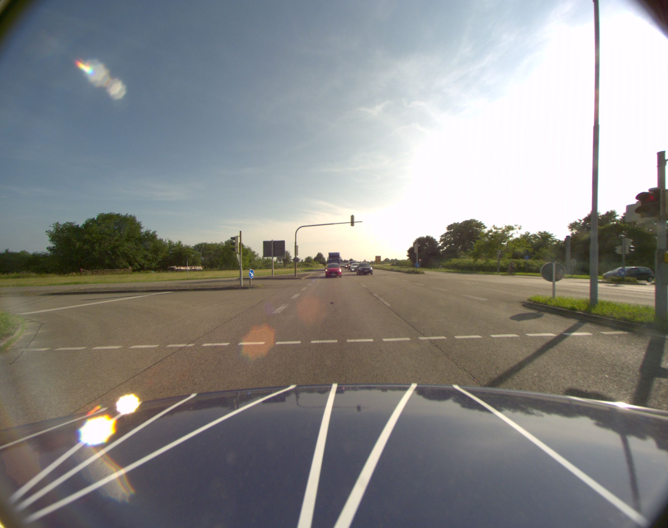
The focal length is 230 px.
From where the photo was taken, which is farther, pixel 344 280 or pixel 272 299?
pixel 344 280

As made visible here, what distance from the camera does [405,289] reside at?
13.3 meters

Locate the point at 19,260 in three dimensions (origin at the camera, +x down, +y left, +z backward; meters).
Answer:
(-1.35, 64.94, -48.24)

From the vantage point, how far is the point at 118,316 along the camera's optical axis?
8.10m

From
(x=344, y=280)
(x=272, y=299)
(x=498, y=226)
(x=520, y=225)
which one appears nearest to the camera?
(x=272, y=299)

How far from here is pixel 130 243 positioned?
58.6m

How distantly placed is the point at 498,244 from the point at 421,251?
3585 centimetres

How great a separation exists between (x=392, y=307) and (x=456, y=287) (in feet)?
23.7

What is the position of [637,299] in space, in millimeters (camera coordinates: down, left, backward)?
(1300, -11978, -9285)

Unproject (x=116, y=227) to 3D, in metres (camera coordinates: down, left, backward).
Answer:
(-9.67, 54.16, -58.14)

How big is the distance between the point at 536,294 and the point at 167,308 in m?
16.0

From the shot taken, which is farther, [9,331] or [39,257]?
[39,257]

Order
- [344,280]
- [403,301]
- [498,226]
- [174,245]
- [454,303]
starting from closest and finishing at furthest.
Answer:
[454,303] → [403,301] → [344,280] → [498,226] → [174,245]

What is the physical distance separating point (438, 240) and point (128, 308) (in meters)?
80.8

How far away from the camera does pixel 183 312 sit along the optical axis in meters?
8.61

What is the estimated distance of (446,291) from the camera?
11.9 metres

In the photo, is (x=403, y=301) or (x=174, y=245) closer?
(x=403, y=301)

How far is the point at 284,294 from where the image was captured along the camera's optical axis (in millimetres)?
12813

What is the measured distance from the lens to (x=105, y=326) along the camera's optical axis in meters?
6.81

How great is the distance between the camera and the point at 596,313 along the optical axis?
570 cm

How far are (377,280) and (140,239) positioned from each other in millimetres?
69971

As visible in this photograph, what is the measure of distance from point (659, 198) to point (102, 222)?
80.4 metres

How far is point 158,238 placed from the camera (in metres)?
67.4
